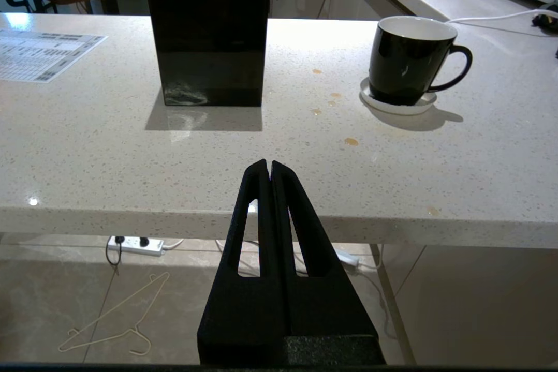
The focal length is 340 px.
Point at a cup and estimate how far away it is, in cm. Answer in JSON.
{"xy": [413, 42], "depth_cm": 39.3}
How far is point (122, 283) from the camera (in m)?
1.24
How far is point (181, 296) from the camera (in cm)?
121.1
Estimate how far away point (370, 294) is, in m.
1.21
